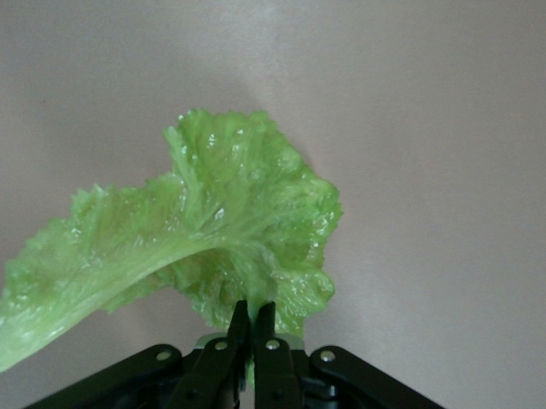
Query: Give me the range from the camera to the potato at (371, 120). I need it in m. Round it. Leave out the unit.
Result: No potato in this image
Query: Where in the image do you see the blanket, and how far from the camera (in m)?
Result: Not in frame
Query: Is the lettuce at (205, 234) nearer to the camera than pixel (392, 308), or the other way round?
Result: lettuce at (205, 234)
